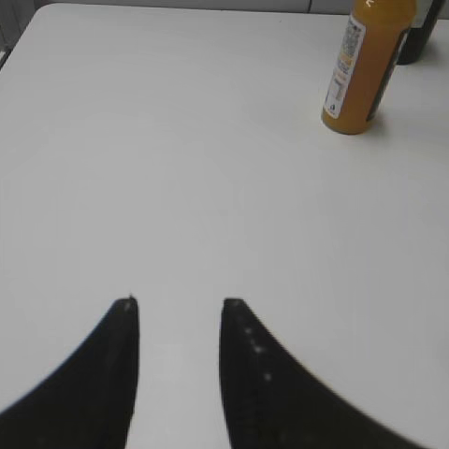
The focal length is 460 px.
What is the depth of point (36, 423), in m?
0.066
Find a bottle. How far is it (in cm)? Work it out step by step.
Pixel: (379, 23)
Edge pixels: (340, 51), (391, 72)
Apparent size = √((391 - 340)² + (72 - 51)²) = 55 px
Actual size ≈ 5.2 cm
Distance = focal length · actual size / apparent size = 460 · 5.2 / 55 = 43.5 cm
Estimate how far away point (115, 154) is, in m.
0.495
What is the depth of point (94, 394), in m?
0.075
